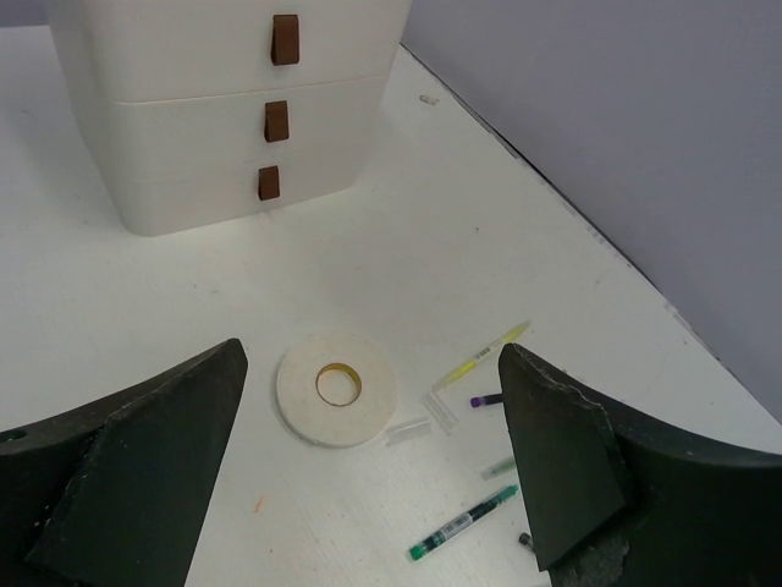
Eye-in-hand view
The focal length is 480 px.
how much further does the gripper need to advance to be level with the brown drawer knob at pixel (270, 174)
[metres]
About 0.322m.
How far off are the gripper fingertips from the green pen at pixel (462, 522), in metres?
About 0.308m.
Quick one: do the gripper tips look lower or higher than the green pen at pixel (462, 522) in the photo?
Higher.
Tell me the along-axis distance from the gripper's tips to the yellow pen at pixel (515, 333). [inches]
About 9.0in.
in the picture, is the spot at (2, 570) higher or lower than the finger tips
Lower.
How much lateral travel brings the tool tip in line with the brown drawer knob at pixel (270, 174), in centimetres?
11.8cm to the left.
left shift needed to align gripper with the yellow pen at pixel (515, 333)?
No.
